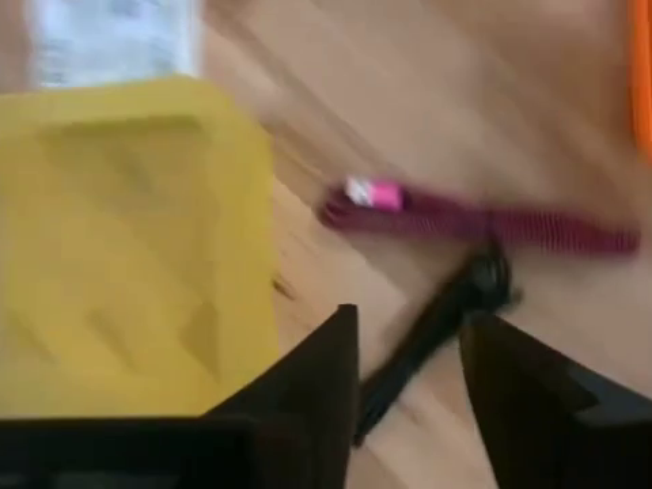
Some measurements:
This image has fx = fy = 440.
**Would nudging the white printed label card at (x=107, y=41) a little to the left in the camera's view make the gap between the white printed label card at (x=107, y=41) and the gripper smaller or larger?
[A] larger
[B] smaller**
A

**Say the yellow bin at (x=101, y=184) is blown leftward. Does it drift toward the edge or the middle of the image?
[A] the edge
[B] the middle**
A

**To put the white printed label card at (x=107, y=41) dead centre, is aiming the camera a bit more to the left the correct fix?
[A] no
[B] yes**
B

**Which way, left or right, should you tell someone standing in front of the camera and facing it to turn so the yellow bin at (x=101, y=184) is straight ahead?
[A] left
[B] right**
B

